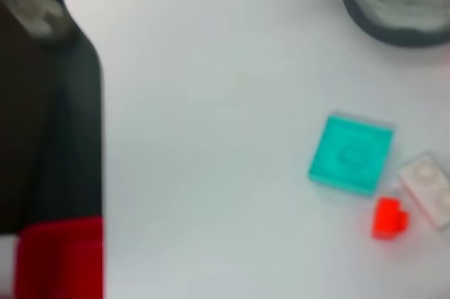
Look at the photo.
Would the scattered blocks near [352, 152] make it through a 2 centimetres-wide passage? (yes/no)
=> no
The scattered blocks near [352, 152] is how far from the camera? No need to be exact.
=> 30 centimetres
